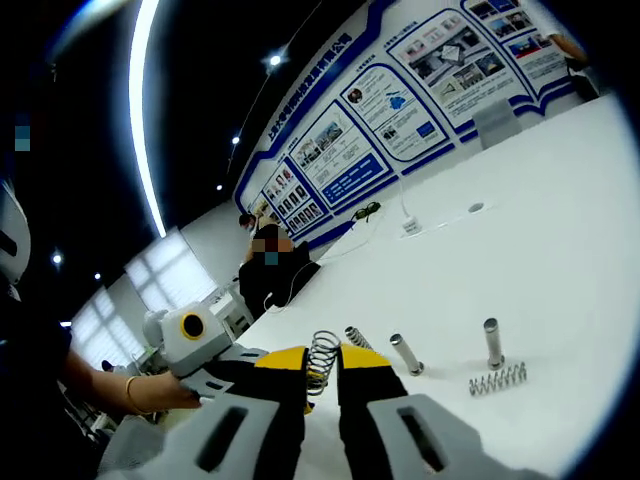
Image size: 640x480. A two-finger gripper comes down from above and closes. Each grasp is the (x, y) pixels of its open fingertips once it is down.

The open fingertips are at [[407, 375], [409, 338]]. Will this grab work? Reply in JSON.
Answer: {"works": true}

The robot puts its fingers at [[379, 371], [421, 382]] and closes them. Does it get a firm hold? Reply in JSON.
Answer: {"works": false, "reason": "misses"}

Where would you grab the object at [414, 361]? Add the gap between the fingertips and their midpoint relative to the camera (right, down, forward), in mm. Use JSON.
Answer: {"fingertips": [[406, 339], [409, 374]], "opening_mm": 47, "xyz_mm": [82, 105, 173]}

